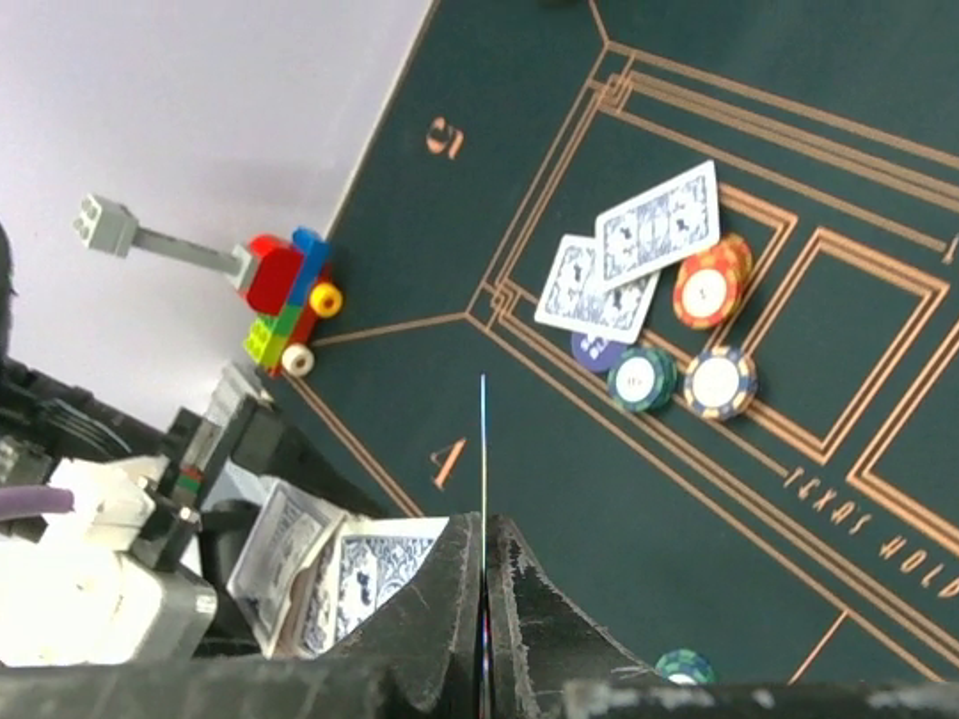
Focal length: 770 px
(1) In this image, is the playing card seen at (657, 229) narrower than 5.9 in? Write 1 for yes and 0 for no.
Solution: 1
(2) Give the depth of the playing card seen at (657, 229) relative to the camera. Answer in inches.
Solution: 19.2 in from the camera.
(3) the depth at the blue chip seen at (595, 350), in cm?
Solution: I'd estimate 51.5 cm.
